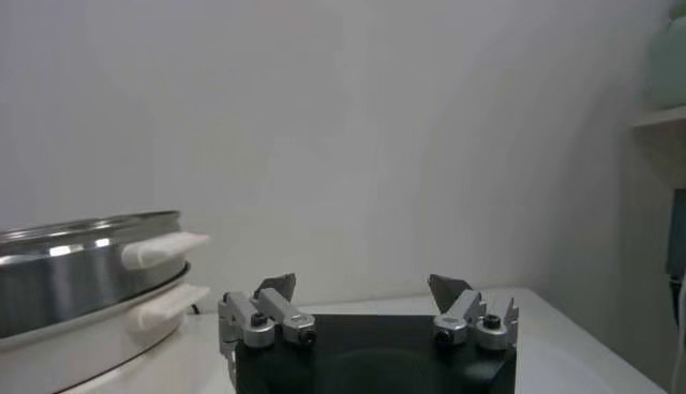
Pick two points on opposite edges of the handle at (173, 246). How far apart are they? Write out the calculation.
Actual size: about 8.5 cm
Edge pixels: (122, 260), (209, 237)
Size in the image = sqrt((209 - 122)^2 + (260 - 237)^2) = 90 px
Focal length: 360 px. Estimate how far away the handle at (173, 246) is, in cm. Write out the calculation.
Depth = focal length * actual size / size in the image = 360 * 8.5 / 90 = 34.0 cm
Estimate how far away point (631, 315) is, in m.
0.642
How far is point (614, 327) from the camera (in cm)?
64.5
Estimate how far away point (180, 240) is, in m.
0.357
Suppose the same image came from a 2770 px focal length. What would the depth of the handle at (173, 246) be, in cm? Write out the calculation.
Depth = focal length * actual size / size in the image = 2770 * 8.5 / 90 = 261.6 cm
